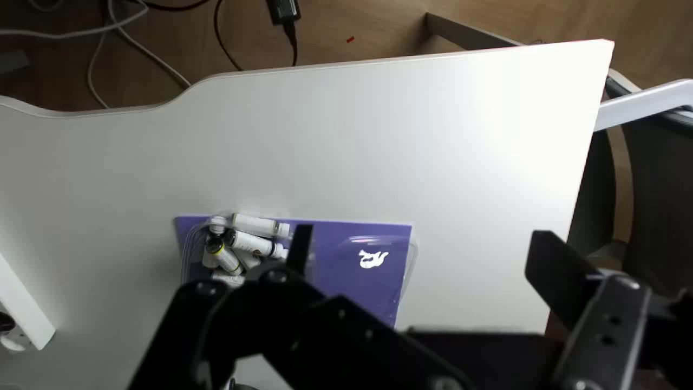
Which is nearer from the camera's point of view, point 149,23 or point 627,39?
point 149,23

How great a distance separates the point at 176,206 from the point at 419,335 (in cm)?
50.1

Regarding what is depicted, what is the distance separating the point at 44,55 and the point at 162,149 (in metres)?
1.336

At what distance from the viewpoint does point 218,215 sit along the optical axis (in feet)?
1.780

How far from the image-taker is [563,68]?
0.476 m

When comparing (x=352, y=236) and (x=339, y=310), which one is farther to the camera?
(x=352, y=236)

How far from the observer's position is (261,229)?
53.3 centimetres

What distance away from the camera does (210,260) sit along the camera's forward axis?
54.6 centimetres

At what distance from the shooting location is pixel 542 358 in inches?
3.47

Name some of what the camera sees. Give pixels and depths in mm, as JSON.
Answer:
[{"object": "lid", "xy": [373, 240], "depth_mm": 581}, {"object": "container", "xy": [188, 252], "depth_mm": 567}]

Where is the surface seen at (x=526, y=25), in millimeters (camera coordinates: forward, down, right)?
(1544, -668, 689)

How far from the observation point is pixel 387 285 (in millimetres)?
622

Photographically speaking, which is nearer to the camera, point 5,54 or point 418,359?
point 418,359

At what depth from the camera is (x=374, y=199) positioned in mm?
548

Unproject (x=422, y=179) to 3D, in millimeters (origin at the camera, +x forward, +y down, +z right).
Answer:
(538, -25, 100)

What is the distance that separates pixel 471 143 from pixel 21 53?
1.649 m

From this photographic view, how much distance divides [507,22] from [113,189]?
152.0 cm

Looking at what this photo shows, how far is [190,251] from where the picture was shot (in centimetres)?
56.6
